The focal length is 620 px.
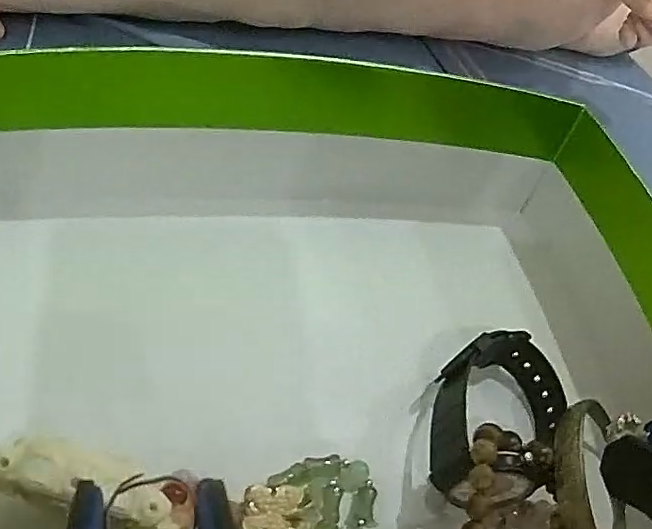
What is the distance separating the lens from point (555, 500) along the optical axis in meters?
0.193

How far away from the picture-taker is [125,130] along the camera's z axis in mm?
215

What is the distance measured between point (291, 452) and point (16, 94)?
154 millimetres

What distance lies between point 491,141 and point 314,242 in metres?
0.095

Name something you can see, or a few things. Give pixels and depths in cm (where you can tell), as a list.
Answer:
- cream bracelet (7, 478)
- dark cord (147, 513)
- green box (247, 93): 22.0 cm

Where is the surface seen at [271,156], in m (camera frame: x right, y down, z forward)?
(-0.020, -0.043, 0.243)

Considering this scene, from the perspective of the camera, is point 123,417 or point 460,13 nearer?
point 123,417

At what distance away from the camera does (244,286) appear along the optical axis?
23.2 centimetres

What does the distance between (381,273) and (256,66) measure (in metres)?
0.098

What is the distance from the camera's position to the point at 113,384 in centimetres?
18.9

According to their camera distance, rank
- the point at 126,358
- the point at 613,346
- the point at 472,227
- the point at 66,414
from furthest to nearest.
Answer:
the point at 472,227 > the point at 613,346 > the point at 126,358 > the point at 66,414

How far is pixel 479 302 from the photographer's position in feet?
0.869

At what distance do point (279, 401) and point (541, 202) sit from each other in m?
0.178

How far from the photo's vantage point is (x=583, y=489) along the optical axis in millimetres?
184

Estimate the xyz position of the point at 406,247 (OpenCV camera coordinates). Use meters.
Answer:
(0.036, -0.008, 0.273)

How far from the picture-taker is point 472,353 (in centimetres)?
21.0

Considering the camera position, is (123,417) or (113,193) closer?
(123,417)

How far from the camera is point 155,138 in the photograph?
0.221 m
